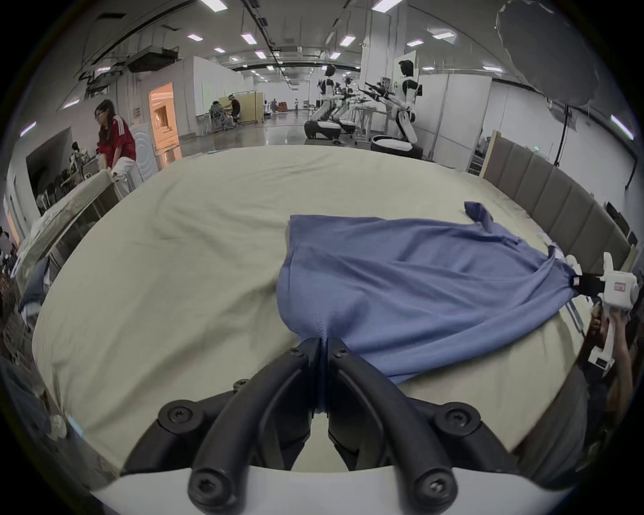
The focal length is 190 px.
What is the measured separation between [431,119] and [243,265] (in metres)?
4.114

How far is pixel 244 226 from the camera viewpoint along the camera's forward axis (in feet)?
1.043

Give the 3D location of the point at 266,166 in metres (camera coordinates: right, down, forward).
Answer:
(-0.187, -0.309, 0.572)

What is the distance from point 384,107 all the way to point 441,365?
399.1 cm

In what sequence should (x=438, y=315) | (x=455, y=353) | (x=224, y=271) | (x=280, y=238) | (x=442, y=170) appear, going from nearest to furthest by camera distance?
(x=455, y=353) < (x=438, y=315) < (x=224, y=271) < (x=280, y=238) < (x=442, y=170)

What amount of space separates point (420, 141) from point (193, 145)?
574.0 centimetres

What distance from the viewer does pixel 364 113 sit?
3.311 meters

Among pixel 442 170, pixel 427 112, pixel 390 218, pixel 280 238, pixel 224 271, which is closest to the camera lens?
pixel 224 271

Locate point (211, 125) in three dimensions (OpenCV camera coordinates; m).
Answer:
(-3.702, -4.462, 4.658)

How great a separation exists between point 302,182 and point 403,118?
249.6cm

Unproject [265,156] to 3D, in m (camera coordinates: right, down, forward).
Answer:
(-0.224, -0.406, 0.667)

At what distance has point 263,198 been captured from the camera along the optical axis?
1.308 ft

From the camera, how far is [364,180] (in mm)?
515

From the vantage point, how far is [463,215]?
1.432 feet

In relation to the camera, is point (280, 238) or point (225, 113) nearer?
point (280, 238)

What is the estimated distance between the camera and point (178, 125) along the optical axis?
426.6 centimetres

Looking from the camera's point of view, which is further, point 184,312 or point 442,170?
point 442,170

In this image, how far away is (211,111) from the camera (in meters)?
4.190

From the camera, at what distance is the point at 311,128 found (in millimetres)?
3124

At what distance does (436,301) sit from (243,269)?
0.811 ft

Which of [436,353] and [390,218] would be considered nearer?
[436,353]

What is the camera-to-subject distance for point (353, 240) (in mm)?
284

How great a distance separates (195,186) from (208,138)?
589.0 cm
